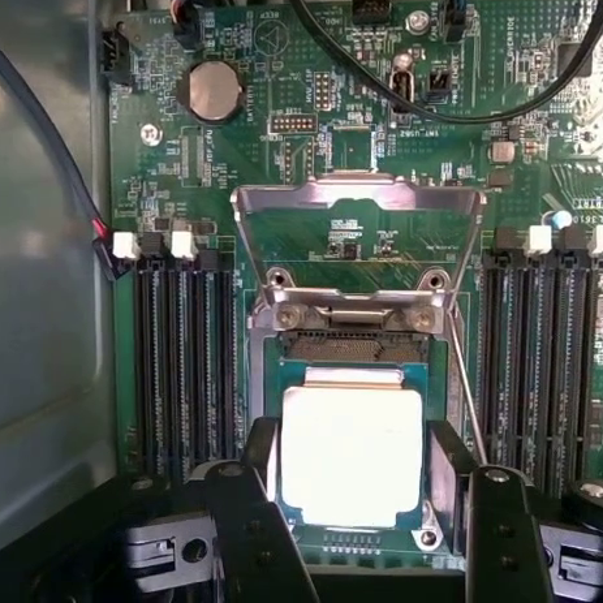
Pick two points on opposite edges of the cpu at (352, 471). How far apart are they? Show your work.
Real span ~ 4.0 cm
Endpoints: (352, 388), (352, 526)
Apparent span = 526 - 388 = 138 px
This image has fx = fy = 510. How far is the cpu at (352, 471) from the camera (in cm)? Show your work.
Depth = focal length * real span / apparent span = 510 * 4.0 / 138 = 14.8 cm
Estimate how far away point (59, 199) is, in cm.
16.4
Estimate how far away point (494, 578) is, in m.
0.071
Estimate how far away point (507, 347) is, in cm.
17.8
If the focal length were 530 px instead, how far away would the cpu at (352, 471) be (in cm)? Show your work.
Depth = focal length * real span / apparent span = 530 * 4.0 / 138 = 15.4 cm
